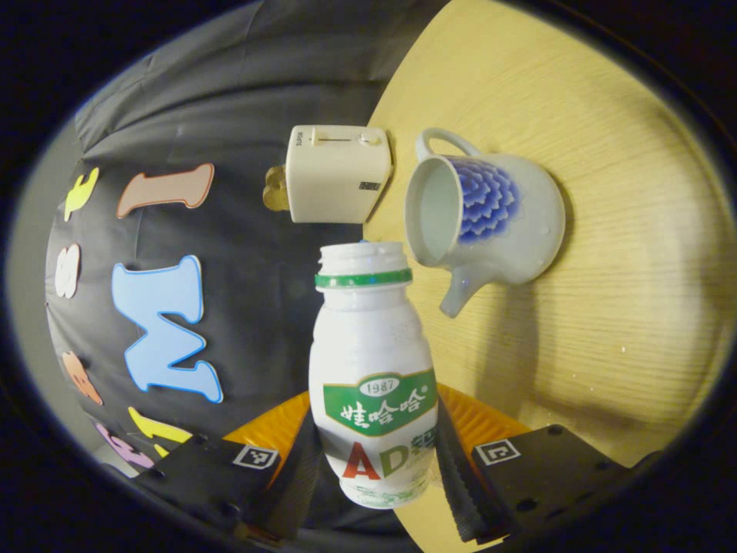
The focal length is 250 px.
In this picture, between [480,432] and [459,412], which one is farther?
[459,412]

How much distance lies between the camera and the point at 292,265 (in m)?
0.526

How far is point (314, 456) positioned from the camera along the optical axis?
0.072 m

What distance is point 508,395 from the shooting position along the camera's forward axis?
14.0 centimetres

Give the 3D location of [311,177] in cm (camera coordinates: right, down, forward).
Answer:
(-8.7, -17.1, 34.0)

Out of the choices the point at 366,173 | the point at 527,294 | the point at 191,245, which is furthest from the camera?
the point at 191,245

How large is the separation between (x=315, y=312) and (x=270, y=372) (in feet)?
0.644

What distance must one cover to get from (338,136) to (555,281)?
37.4cm

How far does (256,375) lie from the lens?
0.481 m

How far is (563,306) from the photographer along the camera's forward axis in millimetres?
102

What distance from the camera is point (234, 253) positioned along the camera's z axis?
1.602 ft

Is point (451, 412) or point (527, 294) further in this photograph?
point (527, 294)

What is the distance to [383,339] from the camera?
0.083 m

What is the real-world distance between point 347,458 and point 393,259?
0.315 feet

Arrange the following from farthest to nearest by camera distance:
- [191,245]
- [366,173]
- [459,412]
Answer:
[191,245] → [366,173] → [459,412]

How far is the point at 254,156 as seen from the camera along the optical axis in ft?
1.672

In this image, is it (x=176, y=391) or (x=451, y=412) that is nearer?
(x=451, y=412)

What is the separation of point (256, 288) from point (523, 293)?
503 millimetres

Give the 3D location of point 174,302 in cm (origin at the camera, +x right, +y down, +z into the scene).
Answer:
(-44.7, 6.3, 43.3)

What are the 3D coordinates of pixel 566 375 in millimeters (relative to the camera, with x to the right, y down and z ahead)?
(110, 61, 92)

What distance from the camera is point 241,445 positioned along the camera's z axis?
0.192 feet

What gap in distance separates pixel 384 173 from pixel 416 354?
1.133 feet

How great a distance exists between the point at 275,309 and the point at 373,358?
479 millimetres
